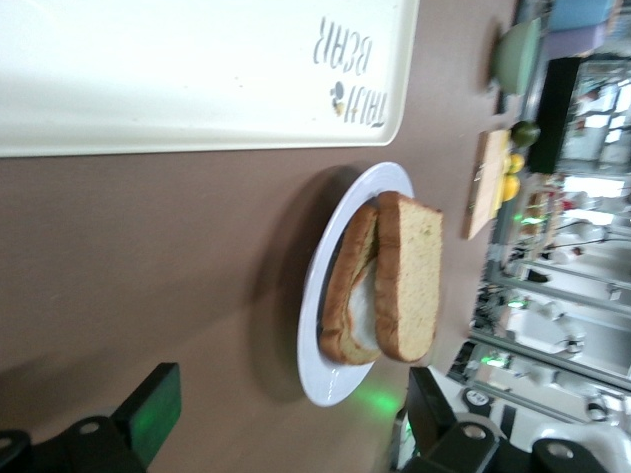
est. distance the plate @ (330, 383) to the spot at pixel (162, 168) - 23 centimeters
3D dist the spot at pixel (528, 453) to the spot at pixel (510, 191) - 112 centimeters
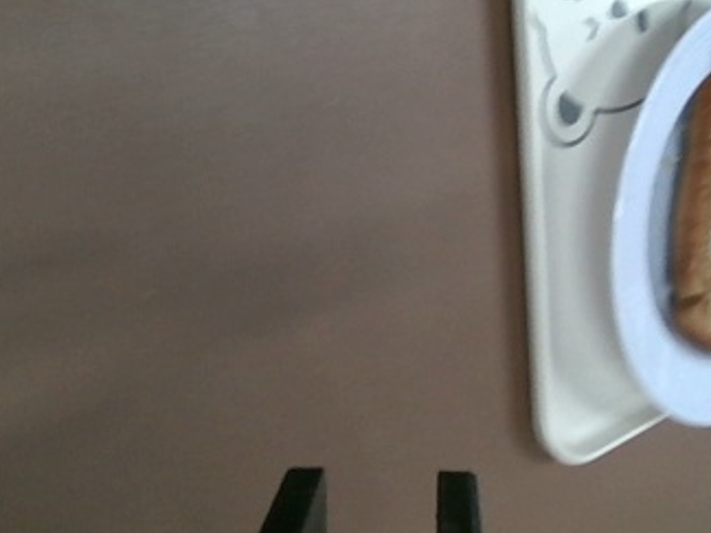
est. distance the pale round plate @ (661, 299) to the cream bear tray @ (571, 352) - 5 centimeters
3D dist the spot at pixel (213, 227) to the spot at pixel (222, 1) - 7 centimeters
